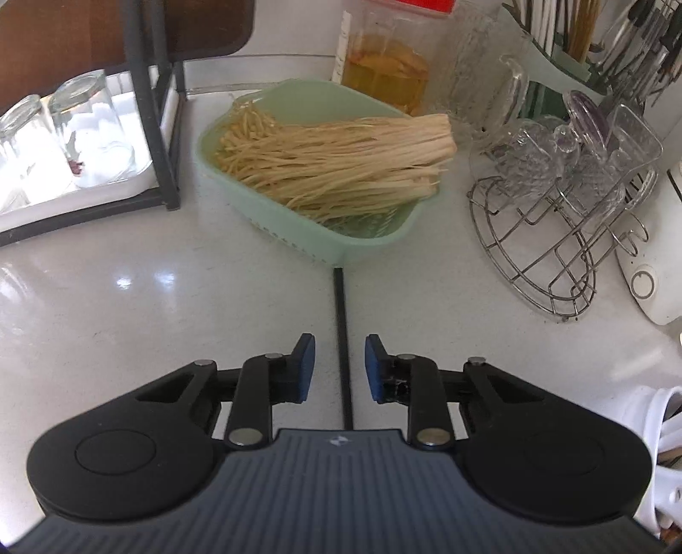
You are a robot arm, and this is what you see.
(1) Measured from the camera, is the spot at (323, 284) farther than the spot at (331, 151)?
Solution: yes
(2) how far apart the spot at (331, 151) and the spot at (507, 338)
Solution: approx. 18.5 centimetres
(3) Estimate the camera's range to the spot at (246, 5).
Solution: approx. 17.0 centimetres
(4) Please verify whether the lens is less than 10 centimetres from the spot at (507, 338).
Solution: no
